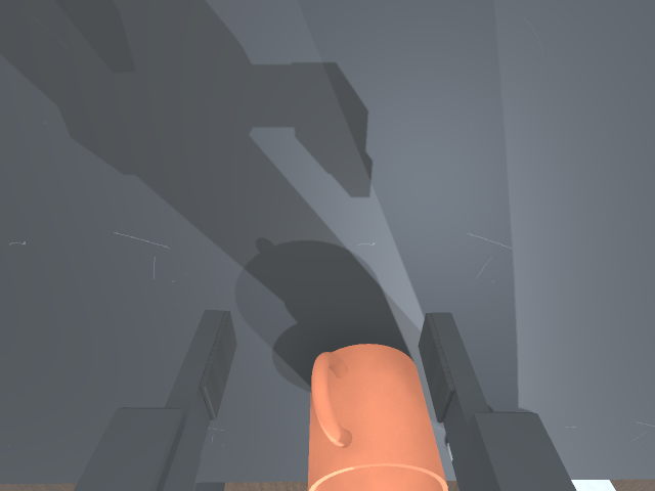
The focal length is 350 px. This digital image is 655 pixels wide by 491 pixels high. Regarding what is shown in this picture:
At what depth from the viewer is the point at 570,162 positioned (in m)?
0.185

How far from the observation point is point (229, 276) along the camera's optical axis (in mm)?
226

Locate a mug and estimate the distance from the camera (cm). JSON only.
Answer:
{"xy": [370, 423], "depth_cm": 21.3}

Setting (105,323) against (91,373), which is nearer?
(105,323)

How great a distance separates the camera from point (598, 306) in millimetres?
244

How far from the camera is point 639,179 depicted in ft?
0.626

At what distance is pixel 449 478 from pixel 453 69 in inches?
16.69

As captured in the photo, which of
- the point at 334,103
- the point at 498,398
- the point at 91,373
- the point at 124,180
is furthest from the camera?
the point at 498,398

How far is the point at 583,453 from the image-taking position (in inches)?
14.33

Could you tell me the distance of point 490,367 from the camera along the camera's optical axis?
28.2 centimetres

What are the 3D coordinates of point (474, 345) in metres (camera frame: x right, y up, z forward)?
(0.113, -0.077, 0.266)

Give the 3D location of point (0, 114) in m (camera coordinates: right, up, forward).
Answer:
(-0.158, 0.064, 0.168)

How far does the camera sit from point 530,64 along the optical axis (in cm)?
15.9

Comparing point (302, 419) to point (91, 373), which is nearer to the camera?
point (91, 373)

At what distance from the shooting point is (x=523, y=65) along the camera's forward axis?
0.159m

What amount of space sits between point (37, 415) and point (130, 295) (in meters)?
0.194

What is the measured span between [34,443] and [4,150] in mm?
317
